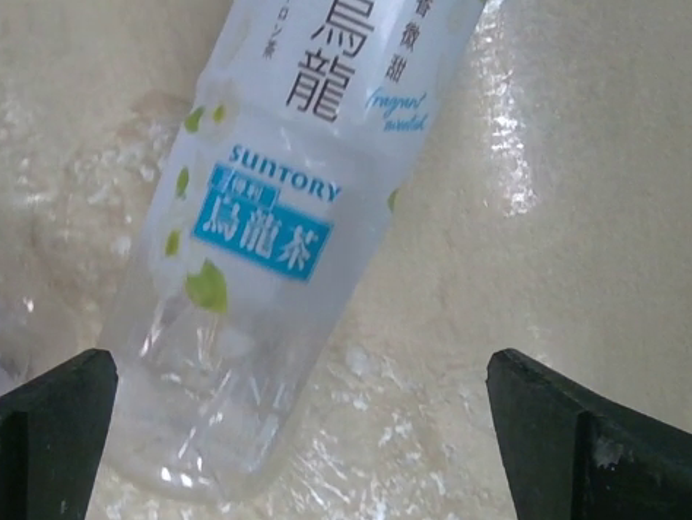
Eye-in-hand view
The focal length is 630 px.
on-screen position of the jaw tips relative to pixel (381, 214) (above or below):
Below.
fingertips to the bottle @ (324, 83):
6.5 cm.
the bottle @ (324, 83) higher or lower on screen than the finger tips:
Higher.
